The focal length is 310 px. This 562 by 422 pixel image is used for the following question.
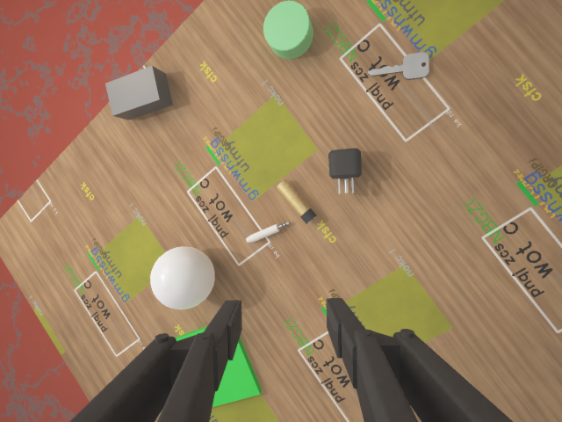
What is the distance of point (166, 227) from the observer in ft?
1.25

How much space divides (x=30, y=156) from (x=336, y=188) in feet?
4.82

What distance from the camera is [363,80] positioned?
12.23 inches

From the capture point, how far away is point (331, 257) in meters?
0.33

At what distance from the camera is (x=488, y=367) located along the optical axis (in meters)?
0.30

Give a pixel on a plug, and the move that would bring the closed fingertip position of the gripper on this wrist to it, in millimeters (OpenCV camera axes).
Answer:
[265,232], offset (-18, -29, 180)

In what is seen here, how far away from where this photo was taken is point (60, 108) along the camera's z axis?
1.23 metres

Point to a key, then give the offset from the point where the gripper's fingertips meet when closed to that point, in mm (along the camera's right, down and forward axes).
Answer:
(407,67), offset (118, -187, 136)

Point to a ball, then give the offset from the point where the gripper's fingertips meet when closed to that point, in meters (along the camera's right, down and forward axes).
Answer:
(183, 278), offset (-0.098, 0.014, 0.150)

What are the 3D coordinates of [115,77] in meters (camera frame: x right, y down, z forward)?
(-0.610, -0.490, 1.158)

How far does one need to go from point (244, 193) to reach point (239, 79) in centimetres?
12.5

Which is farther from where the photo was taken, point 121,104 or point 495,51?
point 121,104

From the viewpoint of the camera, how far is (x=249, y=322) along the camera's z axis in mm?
362

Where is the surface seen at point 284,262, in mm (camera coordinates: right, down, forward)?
(4, 56, 346)

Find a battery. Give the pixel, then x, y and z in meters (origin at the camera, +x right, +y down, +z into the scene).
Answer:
(296,201), at (0.016, -0.009, 0.323)

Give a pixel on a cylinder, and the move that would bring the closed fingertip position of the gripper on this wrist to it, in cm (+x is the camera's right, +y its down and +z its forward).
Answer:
(288, 29), offset (0.6, -22.7, 14.3)

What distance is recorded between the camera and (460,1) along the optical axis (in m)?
0.28

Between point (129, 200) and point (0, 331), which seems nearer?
point (129, 200)

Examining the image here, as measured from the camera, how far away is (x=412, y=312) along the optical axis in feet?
1.03

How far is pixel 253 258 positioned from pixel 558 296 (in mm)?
290

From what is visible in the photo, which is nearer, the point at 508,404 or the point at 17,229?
the point at 508,404

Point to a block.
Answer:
(139, 93)

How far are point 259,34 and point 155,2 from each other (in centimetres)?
101.8
